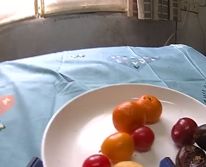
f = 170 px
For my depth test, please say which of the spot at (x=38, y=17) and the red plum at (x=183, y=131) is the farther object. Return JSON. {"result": "spot at (x=38, y=17)"}
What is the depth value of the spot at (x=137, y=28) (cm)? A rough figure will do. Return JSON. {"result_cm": 106}
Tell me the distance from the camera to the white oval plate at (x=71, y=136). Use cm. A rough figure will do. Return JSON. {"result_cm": 21}
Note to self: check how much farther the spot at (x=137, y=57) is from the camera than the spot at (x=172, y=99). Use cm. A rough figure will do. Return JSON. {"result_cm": 20}
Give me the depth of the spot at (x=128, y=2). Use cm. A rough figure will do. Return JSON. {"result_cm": 89}
